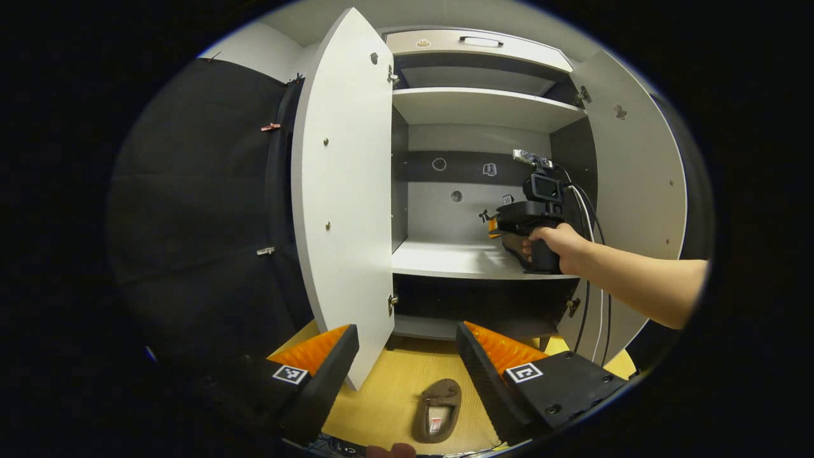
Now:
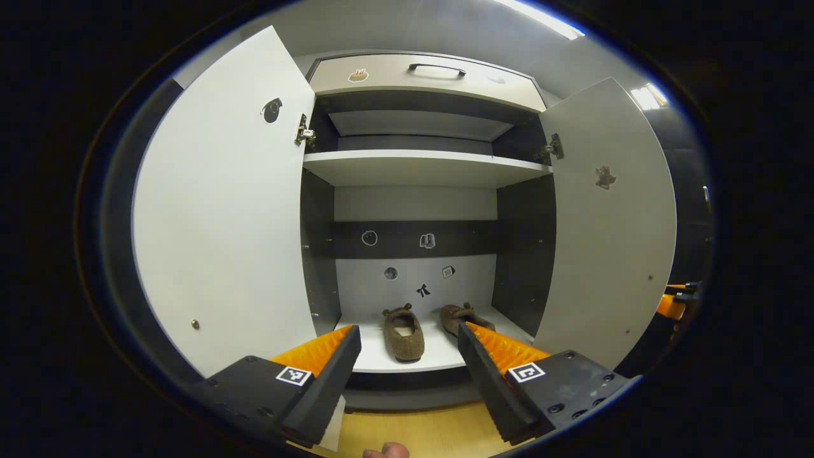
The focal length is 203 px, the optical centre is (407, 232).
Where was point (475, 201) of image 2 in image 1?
[532, 141]
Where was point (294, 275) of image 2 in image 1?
[386, 165]
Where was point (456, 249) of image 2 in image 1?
[515, 179]
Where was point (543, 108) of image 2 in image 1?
[570, 69]
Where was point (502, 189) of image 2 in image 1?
[554, 133]
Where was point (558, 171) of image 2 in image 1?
[590, 113]
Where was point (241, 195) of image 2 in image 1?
[363, 95]
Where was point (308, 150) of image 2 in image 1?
[394, 88]
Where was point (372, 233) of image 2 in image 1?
[442, 160]
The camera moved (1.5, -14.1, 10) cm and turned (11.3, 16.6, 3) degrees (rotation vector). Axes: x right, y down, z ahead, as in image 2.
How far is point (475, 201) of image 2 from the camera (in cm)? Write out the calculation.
Match in image 1: (532, 141)
Lens distortion: too large to triangulate
Depth by eye ~ 60.6 cm
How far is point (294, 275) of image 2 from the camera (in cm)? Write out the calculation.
Match in image 1: (386, 165)
Lens distortion: too large to triangulate
Depth by eye ~ 26.5 cm
